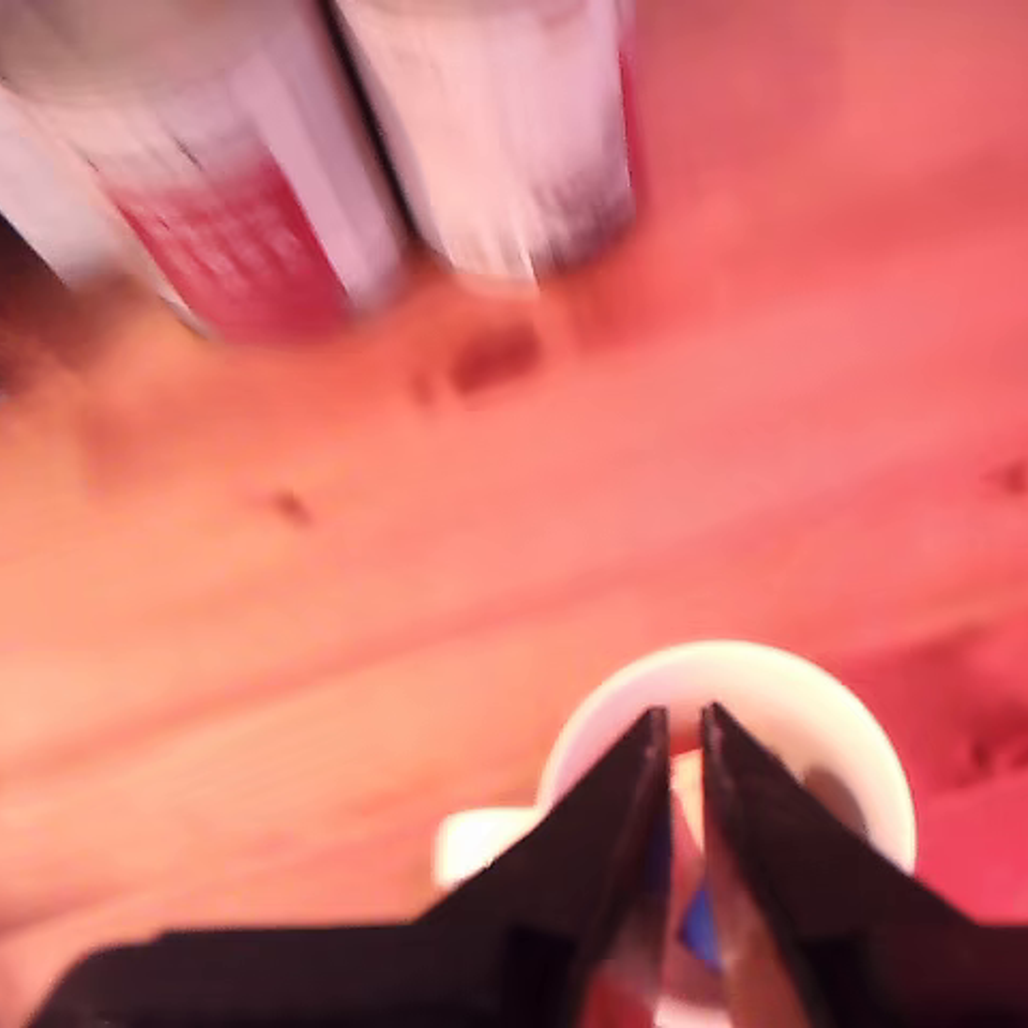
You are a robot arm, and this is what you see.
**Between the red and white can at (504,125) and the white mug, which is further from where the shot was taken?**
the red and white can

